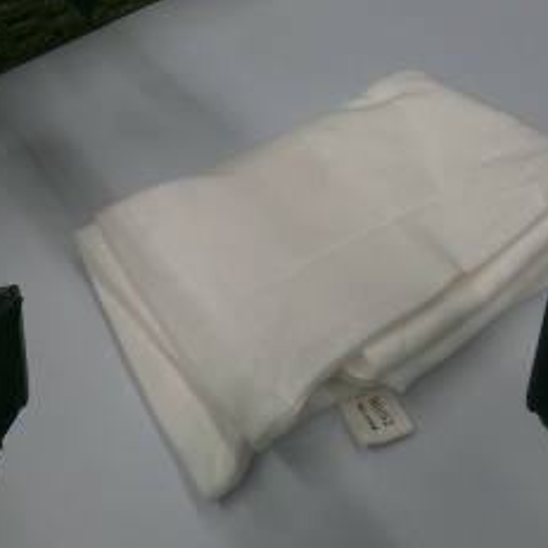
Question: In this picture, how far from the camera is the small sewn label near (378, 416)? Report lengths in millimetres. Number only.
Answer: 195

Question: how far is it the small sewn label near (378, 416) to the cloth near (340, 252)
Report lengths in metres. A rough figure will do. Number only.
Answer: 0.07

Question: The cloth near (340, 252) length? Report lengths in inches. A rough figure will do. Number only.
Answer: 8

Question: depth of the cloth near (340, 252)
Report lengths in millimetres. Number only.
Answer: 214

